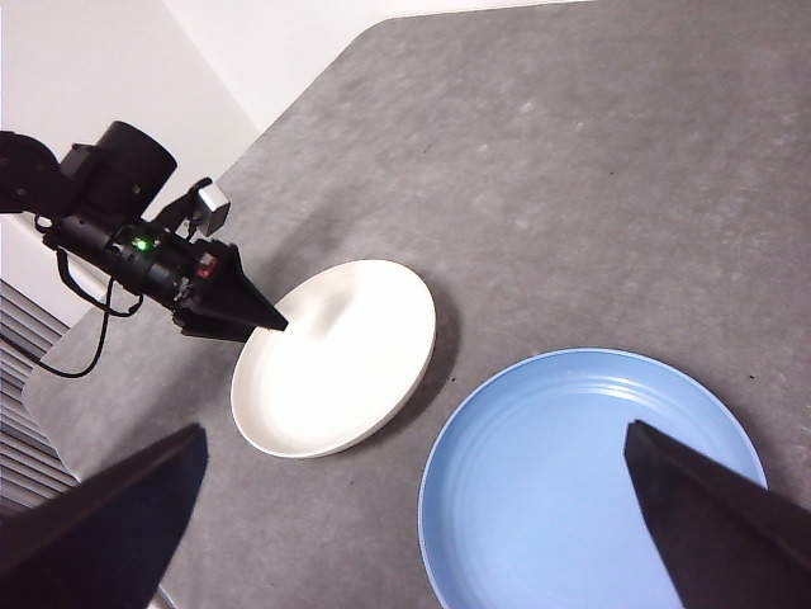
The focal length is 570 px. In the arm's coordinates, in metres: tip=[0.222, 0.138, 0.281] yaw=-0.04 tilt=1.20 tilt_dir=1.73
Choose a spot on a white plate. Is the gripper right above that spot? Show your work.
White plate: pixel (341, 363)
Spot straight below the gripper: below the image
Offset right in the image ≈ -0.183 m
Offset up in the image ≈ 0.251 m
Image right, in the arm's axes = (cos(yaw), sin(yaw)) = (cos(-0.04), sin(-0.04)) = (0.999, -0.040)
Image up, in the arm's axes = (-sin(yaw), cos(yaw)) = (0.040, 0.999)
Move = offset right × image right + offset up × image up = -0.183 × (0.999, -0.040) + 0.251 × (0.040, 0.999) = (-0.173, 0.258) m
Target = tip + move = (0.222, 0.138) + (-0.173, 0.258) = (0.049, 0.396) m
Distance to move = √((-0.173)² + 0.258²) = 0.311 m
Lined up (within 0.02 m)? 0.311 ≥ 0.02, so no
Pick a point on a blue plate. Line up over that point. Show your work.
Blue plate: pixel (597, 482)
Spot straight below the gripper: below the image
Offset right in the image ≈ 0.005 m
Offset up in the image ≈ 0.106 m
Image right, in the arm's axes = (cos(yaw), sin(yaw)) = (cos(-0.04), sin(-0.04)) = (0.999, -0.040)
Image up, in the arm's axes = (-sin(yaw), cos(yaw)) = (0.040, 0.999)
Move = offset right × image right + offset up × image up = 0.005 × (0.999, -0.040) + 0.106 × (0.040, 0.999) = (0.009, 0.106) m
Target = tip + move = (0.222, 0.138) + (0.009, 0.106) = (0.231, 0.244) m
Distance to move = √(0.009² + 0.106²) = 0.106 m
Lined up already (within 0.02 m)? 0.106 ≥ 0.02, so no
